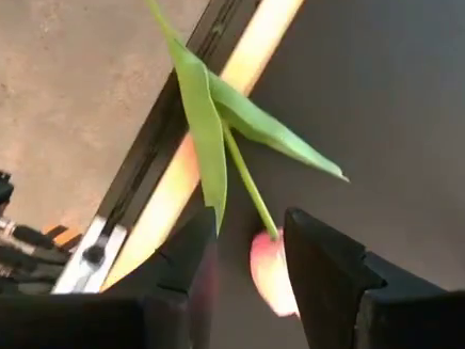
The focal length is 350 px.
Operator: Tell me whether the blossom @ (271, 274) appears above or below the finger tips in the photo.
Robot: The blossom @ (271, 274) appears below the finger tips in the photo.
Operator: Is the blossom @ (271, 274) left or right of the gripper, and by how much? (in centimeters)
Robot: Something like 1.2 cm right.
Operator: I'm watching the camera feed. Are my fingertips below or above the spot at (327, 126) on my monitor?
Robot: In the camera image, the fingertips are below the spot at (327, 126).
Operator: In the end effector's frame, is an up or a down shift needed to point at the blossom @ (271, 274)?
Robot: The gripper should go down.
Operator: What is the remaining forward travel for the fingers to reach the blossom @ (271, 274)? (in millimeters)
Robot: Approximately 46 mm.
